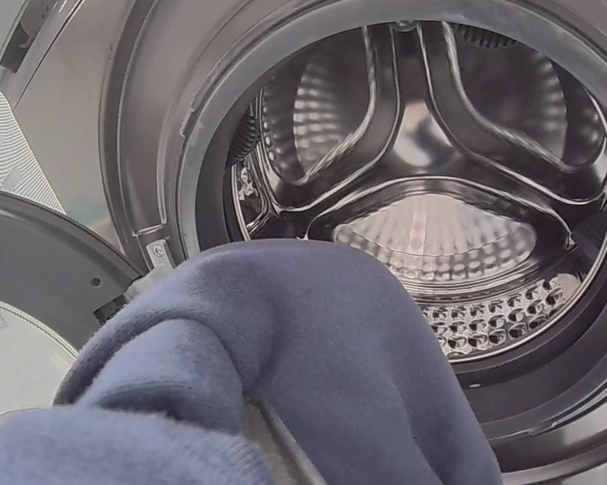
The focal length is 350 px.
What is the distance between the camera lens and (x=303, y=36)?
0.15 metres

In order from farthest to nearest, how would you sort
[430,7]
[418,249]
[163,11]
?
1. [418,249]
2. [163,11]
3. [430,7]

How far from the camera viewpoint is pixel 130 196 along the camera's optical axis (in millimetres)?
265

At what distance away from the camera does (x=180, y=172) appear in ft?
0.74

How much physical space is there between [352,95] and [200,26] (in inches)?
12.03

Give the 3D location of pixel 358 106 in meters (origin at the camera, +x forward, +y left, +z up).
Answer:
(0.444, -0.076, 0.173)

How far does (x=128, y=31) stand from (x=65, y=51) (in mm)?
71

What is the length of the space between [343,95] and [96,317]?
1.289 ft

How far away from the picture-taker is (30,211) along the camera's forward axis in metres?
0.22

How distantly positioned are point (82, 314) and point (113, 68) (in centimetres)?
19.2

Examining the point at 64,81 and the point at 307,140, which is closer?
the point at 64,81

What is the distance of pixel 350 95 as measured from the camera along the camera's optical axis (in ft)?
1.46

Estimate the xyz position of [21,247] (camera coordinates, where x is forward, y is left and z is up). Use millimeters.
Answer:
(213, 212, -9)

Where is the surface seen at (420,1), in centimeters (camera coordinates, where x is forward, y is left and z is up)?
(13.1, -5.5, 9.9)

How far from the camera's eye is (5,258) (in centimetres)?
20.8

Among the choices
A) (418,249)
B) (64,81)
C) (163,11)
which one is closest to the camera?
(163,11)

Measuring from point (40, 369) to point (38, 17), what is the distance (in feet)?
0.93

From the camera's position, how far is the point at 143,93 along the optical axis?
205 millimetres

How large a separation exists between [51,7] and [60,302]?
0.23m

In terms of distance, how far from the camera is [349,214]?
54.6cm

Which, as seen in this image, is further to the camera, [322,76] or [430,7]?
[322,76]

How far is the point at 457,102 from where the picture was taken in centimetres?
39.3
